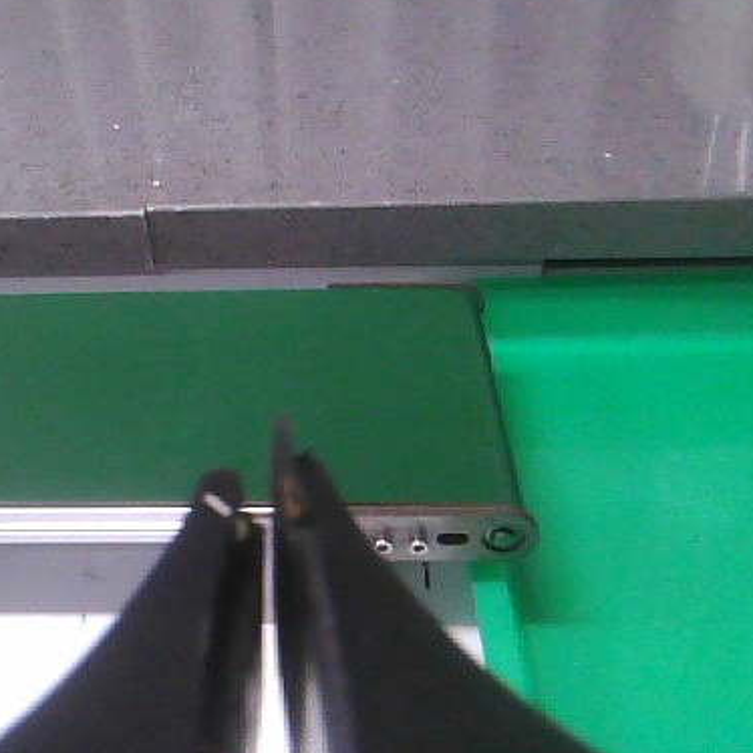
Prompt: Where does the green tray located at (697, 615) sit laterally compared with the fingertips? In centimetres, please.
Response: 18.6 cm to the right

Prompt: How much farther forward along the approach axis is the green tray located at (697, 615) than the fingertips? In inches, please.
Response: 9.8 in

